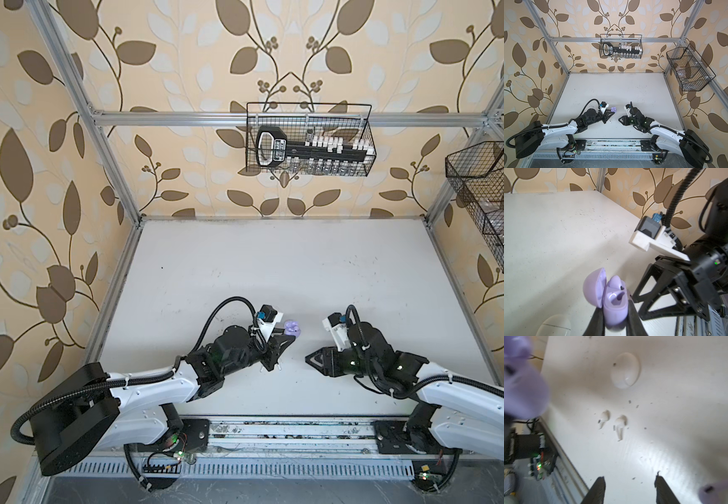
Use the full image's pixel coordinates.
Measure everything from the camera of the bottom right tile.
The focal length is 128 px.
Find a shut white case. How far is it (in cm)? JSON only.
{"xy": [625, 370], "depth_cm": 17.6}
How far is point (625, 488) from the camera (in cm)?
17.9
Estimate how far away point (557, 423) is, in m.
0.36
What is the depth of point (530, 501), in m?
0.41
